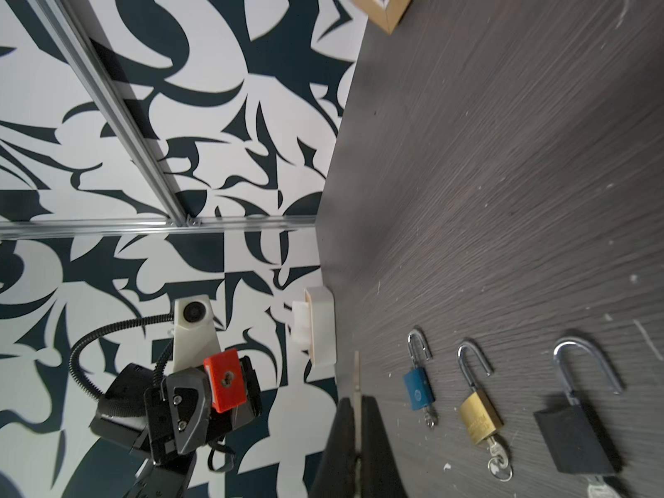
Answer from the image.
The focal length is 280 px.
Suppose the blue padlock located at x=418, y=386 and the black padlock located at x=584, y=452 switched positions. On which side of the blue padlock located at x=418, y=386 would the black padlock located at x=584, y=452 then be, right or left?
left
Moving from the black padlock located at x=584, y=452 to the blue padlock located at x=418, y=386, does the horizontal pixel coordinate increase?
no
